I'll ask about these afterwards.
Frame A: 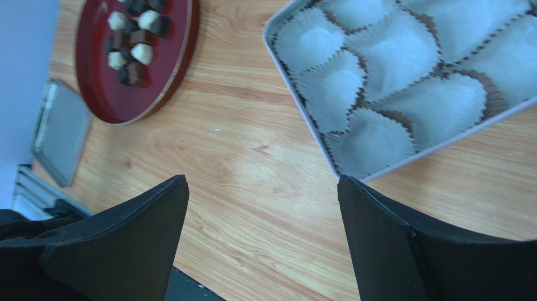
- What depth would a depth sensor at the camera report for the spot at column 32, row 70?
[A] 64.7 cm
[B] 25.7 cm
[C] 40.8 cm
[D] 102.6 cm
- A
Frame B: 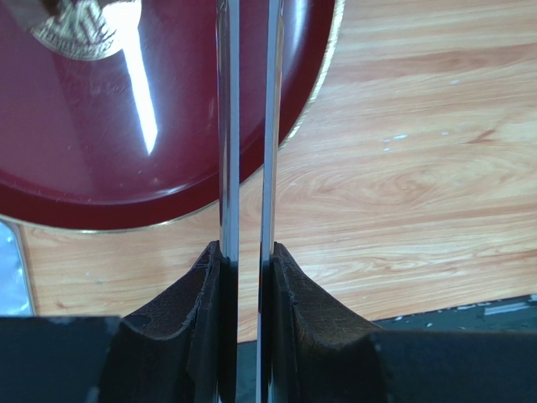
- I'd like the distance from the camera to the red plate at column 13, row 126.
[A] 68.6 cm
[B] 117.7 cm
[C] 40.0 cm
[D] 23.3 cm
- D
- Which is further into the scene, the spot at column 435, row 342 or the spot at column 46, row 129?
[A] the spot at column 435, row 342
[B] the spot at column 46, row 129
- B
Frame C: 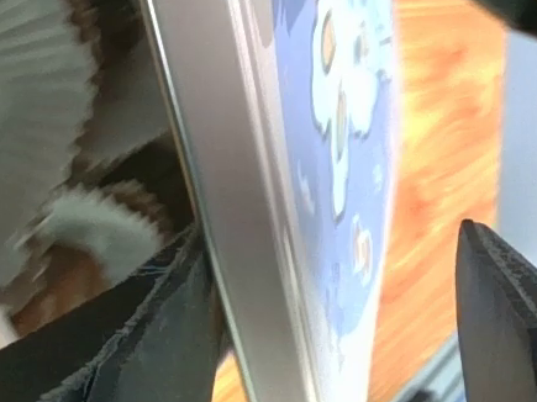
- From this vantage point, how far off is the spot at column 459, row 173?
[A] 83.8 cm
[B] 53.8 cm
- B
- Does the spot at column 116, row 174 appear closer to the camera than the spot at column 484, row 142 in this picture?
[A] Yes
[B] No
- A
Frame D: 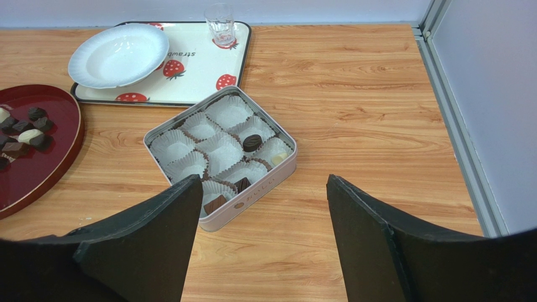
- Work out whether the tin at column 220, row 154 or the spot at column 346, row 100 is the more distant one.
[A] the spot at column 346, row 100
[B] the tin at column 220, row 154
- A
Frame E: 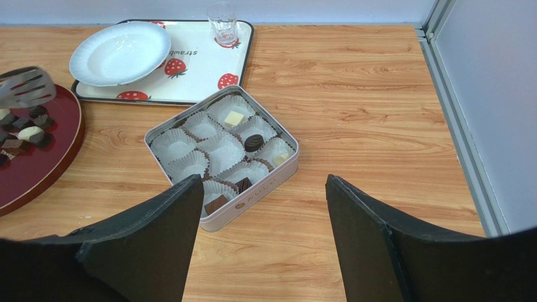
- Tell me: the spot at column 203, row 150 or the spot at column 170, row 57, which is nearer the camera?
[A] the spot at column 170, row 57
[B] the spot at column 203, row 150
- B
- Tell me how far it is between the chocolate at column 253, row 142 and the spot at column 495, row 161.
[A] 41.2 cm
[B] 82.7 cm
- A
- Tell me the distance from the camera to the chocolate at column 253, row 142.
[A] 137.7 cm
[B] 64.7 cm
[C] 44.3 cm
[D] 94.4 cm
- C
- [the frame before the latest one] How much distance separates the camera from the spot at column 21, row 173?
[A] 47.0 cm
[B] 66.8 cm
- A
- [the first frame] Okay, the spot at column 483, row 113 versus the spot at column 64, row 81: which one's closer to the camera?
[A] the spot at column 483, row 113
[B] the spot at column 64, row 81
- A
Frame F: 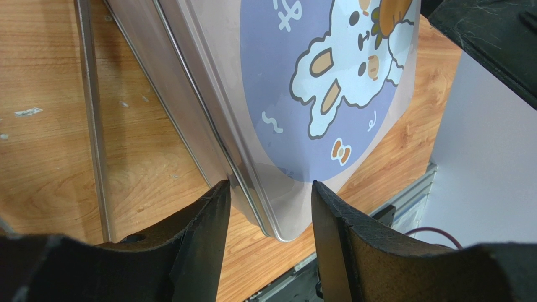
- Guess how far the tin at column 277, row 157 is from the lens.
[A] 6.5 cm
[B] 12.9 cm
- B
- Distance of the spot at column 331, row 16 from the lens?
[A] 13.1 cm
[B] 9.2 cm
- A
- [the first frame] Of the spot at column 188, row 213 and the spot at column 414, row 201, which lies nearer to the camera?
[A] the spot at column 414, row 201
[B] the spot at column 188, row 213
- A
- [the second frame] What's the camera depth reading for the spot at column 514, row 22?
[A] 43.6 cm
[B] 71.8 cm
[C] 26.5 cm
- C
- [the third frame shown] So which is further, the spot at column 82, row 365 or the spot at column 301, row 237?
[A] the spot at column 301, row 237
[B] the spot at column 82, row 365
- A
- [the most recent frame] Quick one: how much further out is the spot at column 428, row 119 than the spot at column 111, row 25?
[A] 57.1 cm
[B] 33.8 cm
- B
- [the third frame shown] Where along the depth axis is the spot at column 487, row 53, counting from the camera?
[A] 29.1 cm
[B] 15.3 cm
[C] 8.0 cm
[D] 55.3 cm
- D
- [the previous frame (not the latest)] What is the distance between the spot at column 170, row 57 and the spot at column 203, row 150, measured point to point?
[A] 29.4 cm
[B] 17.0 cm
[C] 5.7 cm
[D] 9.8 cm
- A
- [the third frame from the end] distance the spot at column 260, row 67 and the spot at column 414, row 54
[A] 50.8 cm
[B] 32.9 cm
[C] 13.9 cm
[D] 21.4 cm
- B
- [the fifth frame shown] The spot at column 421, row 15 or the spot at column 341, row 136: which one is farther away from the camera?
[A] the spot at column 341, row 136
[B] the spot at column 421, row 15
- B
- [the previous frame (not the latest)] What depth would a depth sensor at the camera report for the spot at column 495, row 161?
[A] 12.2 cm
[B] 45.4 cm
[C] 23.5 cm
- B
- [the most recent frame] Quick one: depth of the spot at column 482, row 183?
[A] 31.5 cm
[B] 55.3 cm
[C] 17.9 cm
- B
